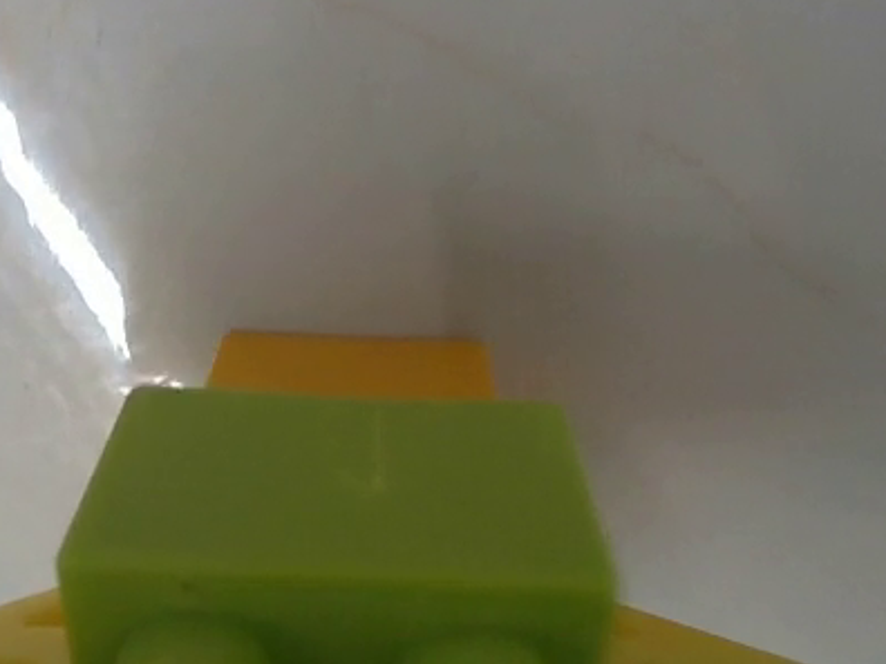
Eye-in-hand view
**Destination is the lime-green brick near (343, 533). Moving the orange brick near (354, 361) there: closer to the camera or farther from the camera?**
Closer

**Would the gripper's straight-line trajectory pass within 40 mm of the orange brick near (354, 361)?**
Yes

**Which vertical direction in the frame moves the gripper toward the lime-green brick near (343, 533)?**
Up

